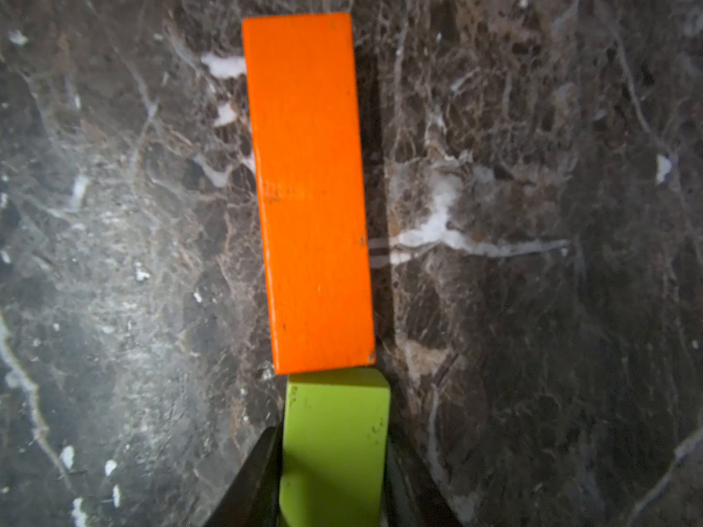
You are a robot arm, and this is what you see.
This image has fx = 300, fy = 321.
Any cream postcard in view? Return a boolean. False
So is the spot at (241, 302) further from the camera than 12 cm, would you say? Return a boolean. False
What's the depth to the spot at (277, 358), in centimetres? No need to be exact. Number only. 8
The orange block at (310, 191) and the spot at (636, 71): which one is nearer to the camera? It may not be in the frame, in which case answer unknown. orange block at (310, 191)
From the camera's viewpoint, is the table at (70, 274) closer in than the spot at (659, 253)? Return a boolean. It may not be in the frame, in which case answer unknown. True
